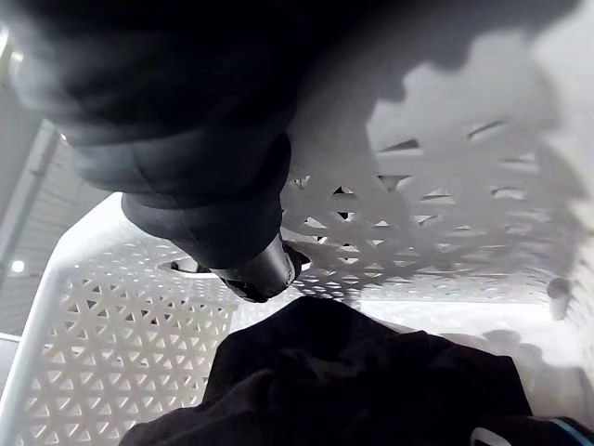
Need depth of the point at [413, 211] from the camera. A rough figure will do.
=> About 9 centimeters
The point at [32, 326] is it farther from camera than the point at [69, 72]?
=> Yes
How far into the scene is the point at [494, 31], counting from the camera? A rough figure will do.
=> About 4 centimeters
Give me the range from the camera to the point at [111, 325]. A rough figure will do.
=> About 21 centimeters
Is the point at [58, 322] or is the point at [440, 187] the farther one from the camera?
=> The point at [58, 322]
Find the distance between the point at [111, 325] and the point at [69, 72]. A rough figure will do.
=> About 22 centimeters
